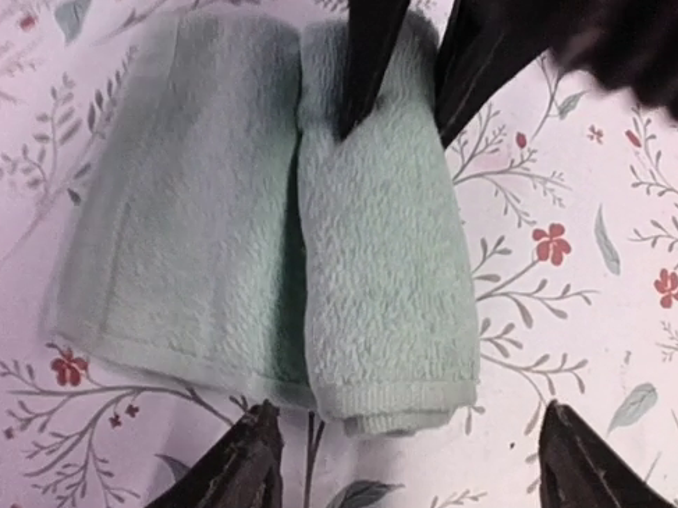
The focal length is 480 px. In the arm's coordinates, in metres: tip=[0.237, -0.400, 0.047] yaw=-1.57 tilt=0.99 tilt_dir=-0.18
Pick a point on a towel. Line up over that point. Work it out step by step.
Towel: pixel (390, 309)
Spot straight below the gripper: (411, 428)
Error right in the picture ≈ -0.006 m
Error up in the picture ≈ 0.025 m
Picture right, in the arm's axes = (cos(yaw), sin(yaw)) = (cos(-1.57), sin(-1.57)) = (0.001, -1.000)
Picture up, in the arm's axes = (-sin(yaw), cos(yaw)) = (1.000, 0.001)
Move = error right * picture right + error up * picture up = -0.006 * (0.001, -1.000) + 0.025 * (1.000, 0.001) = (0.025, 0.006) m
New position = tip + move = (0.237, -0.400) + (0.025, 0.006) = (0.262, -0.394) m
Length of the move = sqrt(0.025^2 + 0.006^2) = 0.026 m
Lined up before moving (within 0.02 m)? 0.026 >= 0.02, so no
